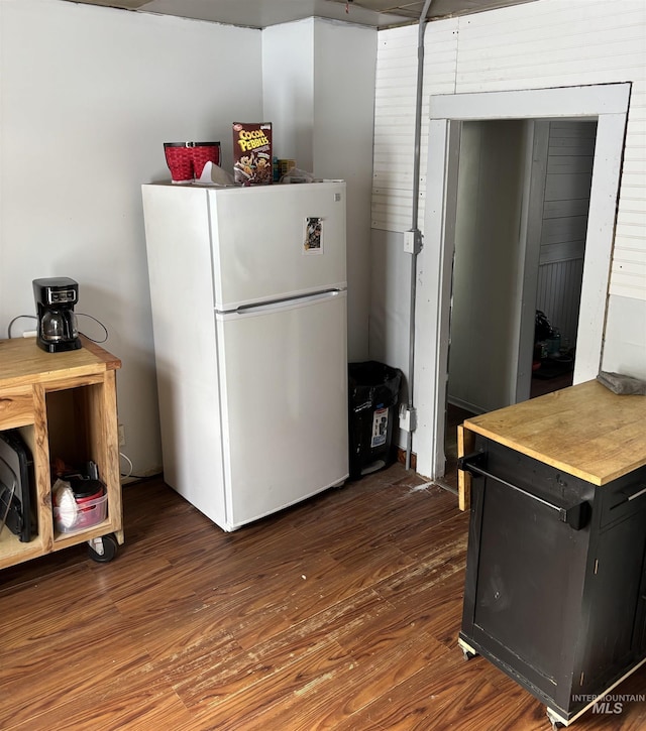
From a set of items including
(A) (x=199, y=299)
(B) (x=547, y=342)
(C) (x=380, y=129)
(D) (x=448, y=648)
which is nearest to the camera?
(D) (x=448, y=648)

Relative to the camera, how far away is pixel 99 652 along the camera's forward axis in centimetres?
237

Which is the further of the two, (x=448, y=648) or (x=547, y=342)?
(x=547, y=342)

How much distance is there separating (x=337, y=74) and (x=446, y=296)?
119cm

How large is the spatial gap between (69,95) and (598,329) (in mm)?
2349

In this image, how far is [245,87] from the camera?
337 cm

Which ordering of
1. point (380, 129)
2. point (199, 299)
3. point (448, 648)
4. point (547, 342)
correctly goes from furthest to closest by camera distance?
1. point (547, 342)
2. point (380, 129)
3. point (199, 299)
4. point (448, 648)

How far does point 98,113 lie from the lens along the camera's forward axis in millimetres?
2943

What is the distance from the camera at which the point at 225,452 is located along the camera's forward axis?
2941mm

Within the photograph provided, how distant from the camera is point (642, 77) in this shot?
2.36m

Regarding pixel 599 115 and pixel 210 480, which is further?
pixel 210 480

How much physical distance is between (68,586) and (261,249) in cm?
156

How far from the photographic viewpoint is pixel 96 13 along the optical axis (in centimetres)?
283

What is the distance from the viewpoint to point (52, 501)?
2723mm

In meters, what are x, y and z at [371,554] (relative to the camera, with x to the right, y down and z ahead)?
(0.21, 0.81, 2.94)

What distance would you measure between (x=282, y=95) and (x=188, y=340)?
4.35 ft

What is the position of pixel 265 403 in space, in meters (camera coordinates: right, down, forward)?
(-0.25, 0.17, 2.98)

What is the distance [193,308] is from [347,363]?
3.29 ft

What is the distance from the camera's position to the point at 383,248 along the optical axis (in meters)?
3.60

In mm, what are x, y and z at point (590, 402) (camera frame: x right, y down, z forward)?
(913, 127, 2326)

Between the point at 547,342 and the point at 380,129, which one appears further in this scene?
the point at 547,342

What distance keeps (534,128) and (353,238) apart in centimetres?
122

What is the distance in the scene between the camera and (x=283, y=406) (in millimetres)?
3051
